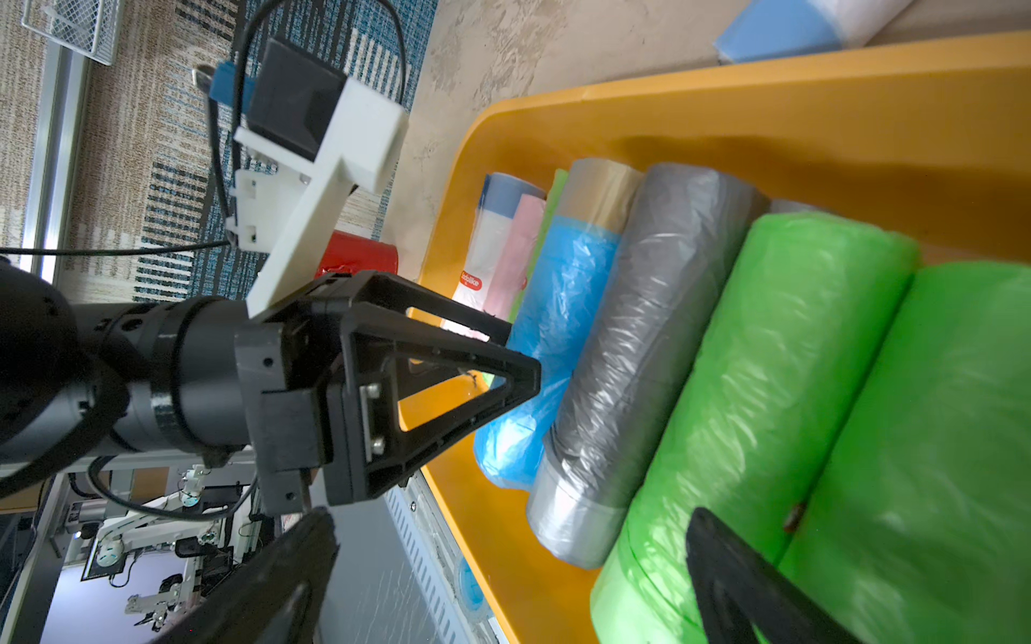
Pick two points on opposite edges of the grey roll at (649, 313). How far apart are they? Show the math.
True size ≈ 14.7 cm
Opposite edges: (545, 546), (714, 170)
Apparent size = sqrt((714 - 545)^2 + (546 - 170)^2) = 412 px
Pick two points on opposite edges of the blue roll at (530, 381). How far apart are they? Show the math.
True size ≈ 12.5 cm
Opposite edges: (493, 482), (590, 223)
Apparent size = sqrt((590 - 493)^2 + (482 - 223)^2) = 277 px
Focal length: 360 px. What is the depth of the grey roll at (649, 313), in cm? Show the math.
Depth = focal length * true size / apparent size = 360 * 14.7 / 412 = 12.8 cm
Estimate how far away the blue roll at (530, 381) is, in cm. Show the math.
Depth = focal length * true size / apparent size = 360 * 12.5 / 277 = 16.2 cm
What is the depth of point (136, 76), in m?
0.488
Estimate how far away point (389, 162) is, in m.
0.133
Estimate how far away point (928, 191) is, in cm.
13.1
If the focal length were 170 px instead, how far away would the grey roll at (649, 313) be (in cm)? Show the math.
Depth = focal length * true size / apparent size = 170 * 14.7 / 412 = 6.1 cm
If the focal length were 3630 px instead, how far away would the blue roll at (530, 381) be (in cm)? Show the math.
Depth = focal length * true size / apparent size = 3630 * 12.5 / 277 = 163.8 cm
